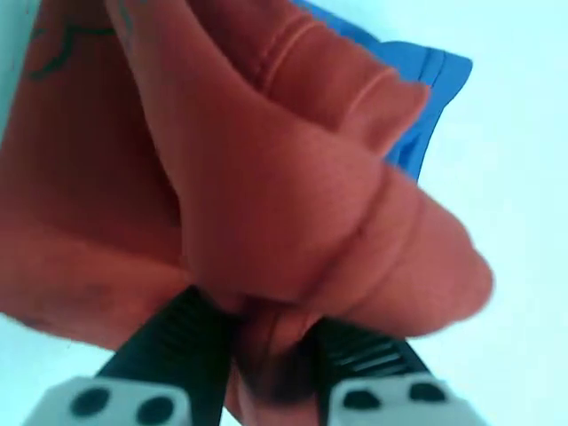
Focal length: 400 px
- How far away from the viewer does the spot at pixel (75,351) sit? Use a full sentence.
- The spot at pixel (75,351) lies at roughly 210 millimetres from the camera.
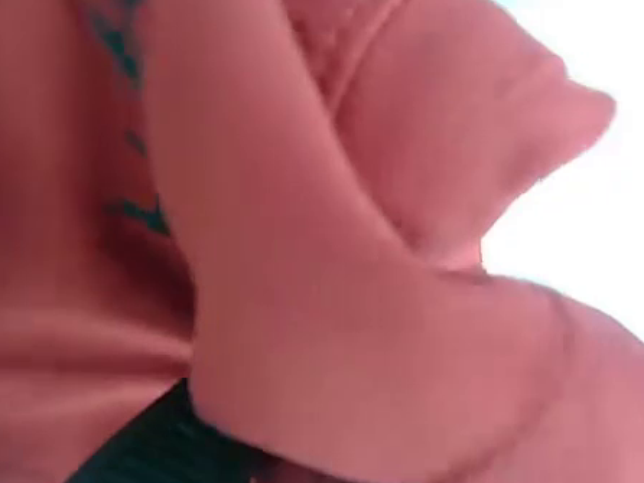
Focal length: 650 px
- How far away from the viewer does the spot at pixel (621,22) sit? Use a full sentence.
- The spot at pixel (621,22) lies at roughly 102 millimetres from the camera.
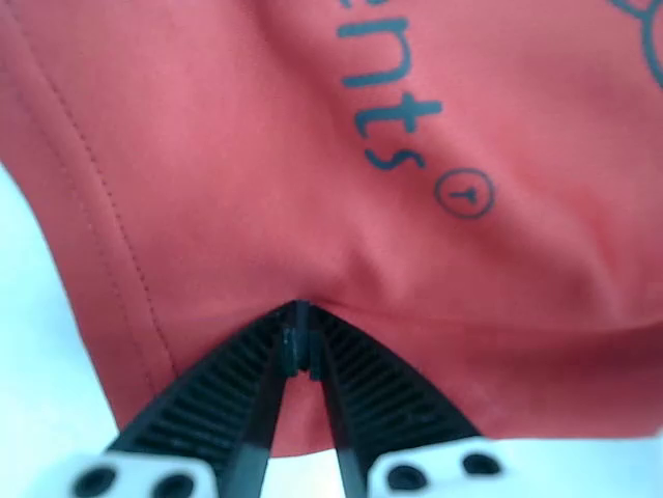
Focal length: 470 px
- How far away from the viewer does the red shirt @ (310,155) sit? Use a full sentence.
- The red shirt @ (310,155) lies at roughly 115 millimetres from the camera.
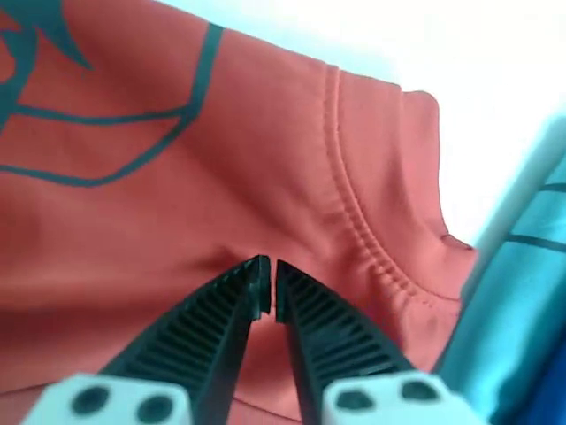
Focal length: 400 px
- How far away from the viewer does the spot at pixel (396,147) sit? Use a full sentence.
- The spot at pixel (396,147) lies at roughly 129 millimetres from the camera.
